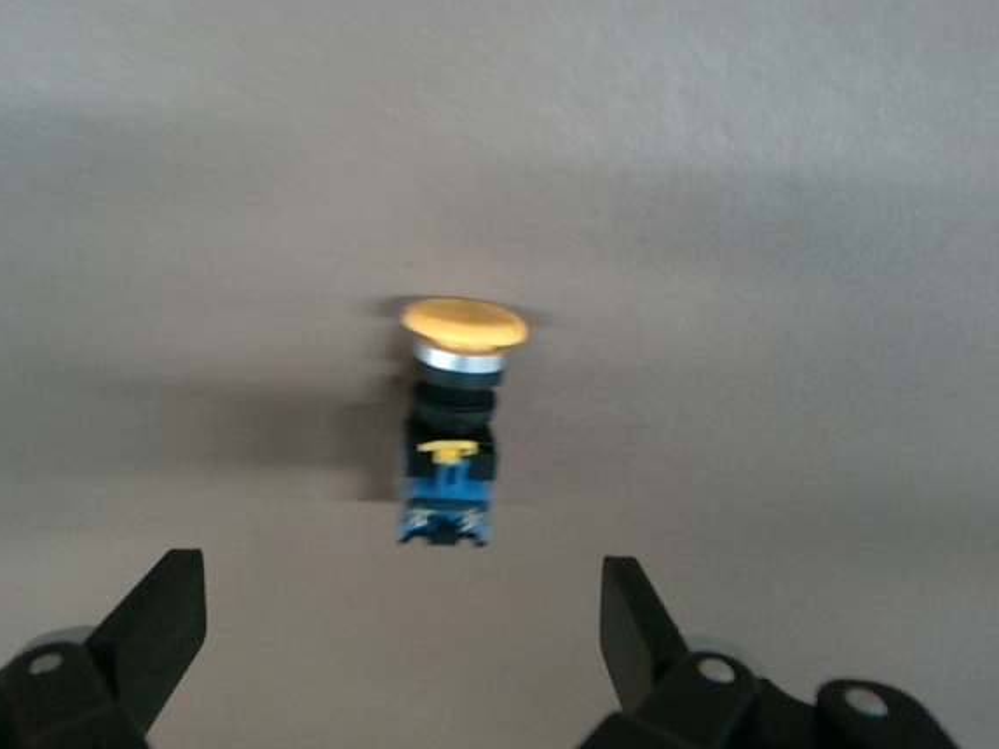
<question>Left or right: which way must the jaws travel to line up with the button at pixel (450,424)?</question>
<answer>right</answer>
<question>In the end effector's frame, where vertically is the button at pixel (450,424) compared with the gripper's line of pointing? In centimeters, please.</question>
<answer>3.1 centimeters up</answer>
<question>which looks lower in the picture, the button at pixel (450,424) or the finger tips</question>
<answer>the finger tips</answer>
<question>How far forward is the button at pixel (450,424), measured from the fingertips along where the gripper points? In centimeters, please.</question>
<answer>~4.9 centimeters</answer>
